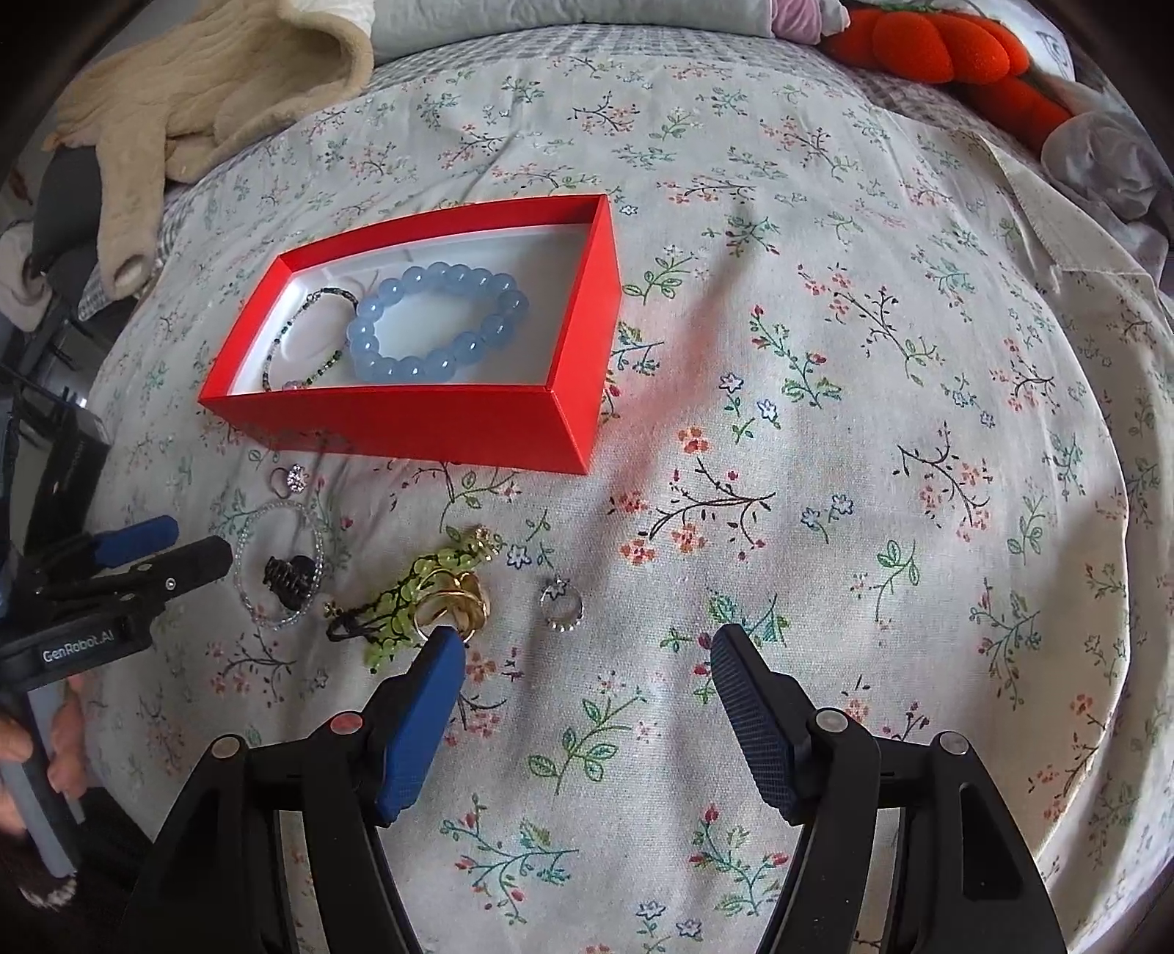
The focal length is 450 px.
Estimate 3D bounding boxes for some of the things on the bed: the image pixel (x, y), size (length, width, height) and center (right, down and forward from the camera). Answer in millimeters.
1. red box: [551, 425]; [188, 100, 55]; [-85, -63, 170] mm

